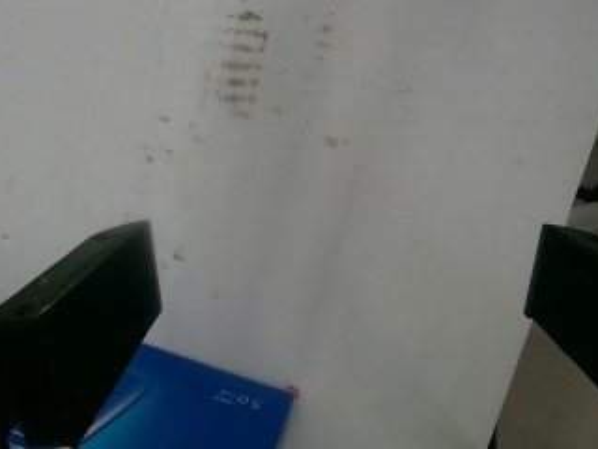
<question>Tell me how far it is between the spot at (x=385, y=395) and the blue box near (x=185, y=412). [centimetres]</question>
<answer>Approx. 14.1 cm.</answer>
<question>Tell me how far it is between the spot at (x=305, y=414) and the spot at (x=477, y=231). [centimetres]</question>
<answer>Approx. 18.5 cm.</answer>
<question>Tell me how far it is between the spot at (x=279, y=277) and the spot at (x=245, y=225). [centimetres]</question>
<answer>Approx. 4.6 cm.</answer>
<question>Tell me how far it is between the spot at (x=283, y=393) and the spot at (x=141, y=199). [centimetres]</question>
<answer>Approx. 18.2 cm.</answer>
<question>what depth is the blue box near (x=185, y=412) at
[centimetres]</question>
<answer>Approx. 26.6 cm.</answer>
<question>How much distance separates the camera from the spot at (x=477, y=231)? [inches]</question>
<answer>Approx. 10.7 in.</answer>
